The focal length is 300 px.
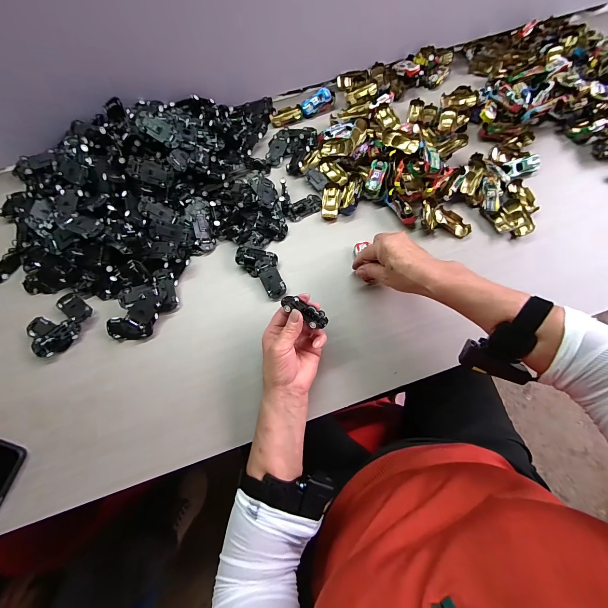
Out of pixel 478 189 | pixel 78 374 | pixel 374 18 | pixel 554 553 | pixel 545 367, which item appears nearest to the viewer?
pixel 554 553

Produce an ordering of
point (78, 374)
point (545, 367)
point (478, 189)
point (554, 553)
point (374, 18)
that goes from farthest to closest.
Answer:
point (374, 18), point (478, 189), point (78, 374), point (545, 367), point (554, 553)

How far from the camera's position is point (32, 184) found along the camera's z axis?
1.493ft

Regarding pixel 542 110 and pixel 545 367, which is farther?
pixel 542 110

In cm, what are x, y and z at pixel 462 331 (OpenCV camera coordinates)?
(21.8, 3.8, 40.6)

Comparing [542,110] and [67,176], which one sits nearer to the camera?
[67,176]

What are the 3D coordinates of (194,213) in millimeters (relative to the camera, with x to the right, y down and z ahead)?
(-178, -147, 478)

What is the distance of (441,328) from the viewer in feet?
1.371

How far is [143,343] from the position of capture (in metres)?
0.436

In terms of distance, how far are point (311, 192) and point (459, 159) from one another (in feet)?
0.881

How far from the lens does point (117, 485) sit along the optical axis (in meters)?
0.381

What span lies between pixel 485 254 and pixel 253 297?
1.232 feet

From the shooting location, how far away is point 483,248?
1.560 feet

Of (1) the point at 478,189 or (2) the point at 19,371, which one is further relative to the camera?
(1) the point at 478,189

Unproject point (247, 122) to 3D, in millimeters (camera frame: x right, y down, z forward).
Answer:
(-106, -341, 555)

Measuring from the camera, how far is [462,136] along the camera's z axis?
19.84 inches

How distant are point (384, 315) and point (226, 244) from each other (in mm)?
278

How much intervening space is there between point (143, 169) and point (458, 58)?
659 mm

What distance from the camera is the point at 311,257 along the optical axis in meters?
0.475

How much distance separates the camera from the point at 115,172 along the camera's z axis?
1.447 ft

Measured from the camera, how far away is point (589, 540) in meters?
0.208

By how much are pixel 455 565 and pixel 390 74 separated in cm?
75.2

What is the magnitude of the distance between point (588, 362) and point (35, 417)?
0.650m
